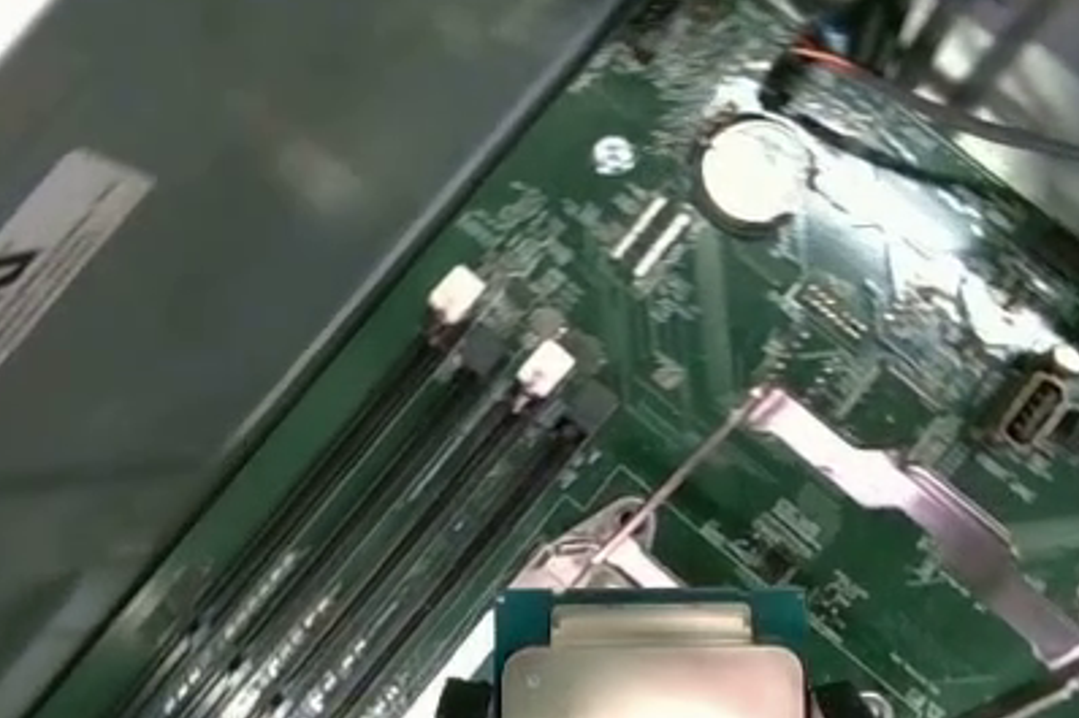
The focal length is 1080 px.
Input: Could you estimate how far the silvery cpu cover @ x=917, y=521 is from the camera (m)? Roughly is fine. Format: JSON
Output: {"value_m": 0.20}
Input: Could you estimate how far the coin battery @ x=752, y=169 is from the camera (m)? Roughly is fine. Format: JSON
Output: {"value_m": 0.20}
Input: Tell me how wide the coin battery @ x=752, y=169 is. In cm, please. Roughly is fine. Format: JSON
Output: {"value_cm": 2}
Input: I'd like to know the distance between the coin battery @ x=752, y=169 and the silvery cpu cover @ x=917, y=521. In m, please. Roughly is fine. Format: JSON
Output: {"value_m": 0.07}
